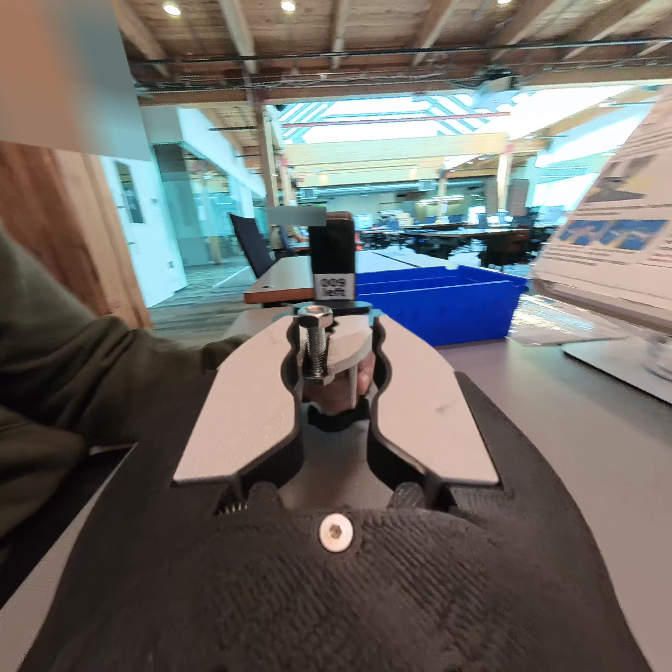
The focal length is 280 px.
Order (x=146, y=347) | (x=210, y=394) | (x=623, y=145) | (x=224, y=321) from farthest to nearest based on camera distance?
(x=224, y=321) > (x=623, y=145) > (x=146, y=347) > (x=210, y=394)

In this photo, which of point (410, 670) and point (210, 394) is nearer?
point (410, 670)

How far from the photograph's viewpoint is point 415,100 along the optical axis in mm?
4964

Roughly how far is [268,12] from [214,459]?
17.398ft

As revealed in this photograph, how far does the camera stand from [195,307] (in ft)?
13.103

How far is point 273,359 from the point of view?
0.321 feet

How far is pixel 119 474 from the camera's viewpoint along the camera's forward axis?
0.206 ft

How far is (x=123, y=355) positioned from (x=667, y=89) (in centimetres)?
74.1

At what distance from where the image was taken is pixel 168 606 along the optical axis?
0.042 meters

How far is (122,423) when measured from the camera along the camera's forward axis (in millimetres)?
303

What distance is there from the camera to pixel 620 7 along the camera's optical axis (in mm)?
3513

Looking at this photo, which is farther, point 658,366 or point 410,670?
point 658,366

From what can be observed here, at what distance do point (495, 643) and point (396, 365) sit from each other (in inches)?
2.58

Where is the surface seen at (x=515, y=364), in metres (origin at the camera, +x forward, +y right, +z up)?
(0.401, 0.256, -0.040)

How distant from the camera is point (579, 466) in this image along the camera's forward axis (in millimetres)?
233

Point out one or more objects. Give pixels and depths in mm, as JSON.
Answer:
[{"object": "tilted printed board", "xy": [600, 254], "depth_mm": 339}, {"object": "bolt", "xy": [315, 347], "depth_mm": 147}, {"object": "blue bin", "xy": [436, 309], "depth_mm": 441}]

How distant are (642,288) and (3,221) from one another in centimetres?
112.8

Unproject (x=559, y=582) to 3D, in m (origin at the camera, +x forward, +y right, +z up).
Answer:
(0.047, 0.038, -0.041)
